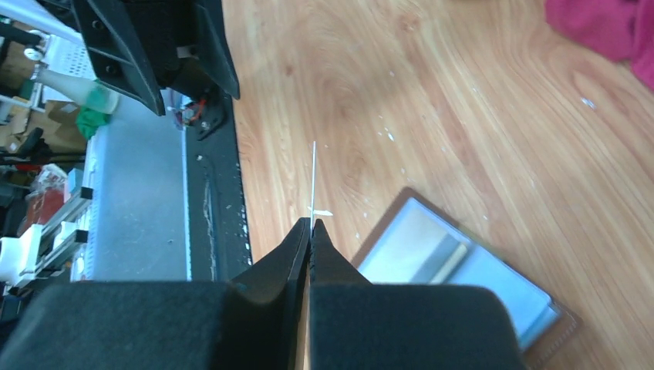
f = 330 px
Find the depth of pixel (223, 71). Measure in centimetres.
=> That's 23.7 cm.
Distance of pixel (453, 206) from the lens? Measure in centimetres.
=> Its depth is about 27.0 cm.
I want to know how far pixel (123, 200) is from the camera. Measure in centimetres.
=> Roughly 66.7 cm from the viewpoint.
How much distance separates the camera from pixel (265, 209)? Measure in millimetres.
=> Around 407 mm.
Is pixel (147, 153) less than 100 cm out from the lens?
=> Yes
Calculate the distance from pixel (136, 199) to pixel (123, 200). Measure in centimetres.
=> Just about 5.9 cm.
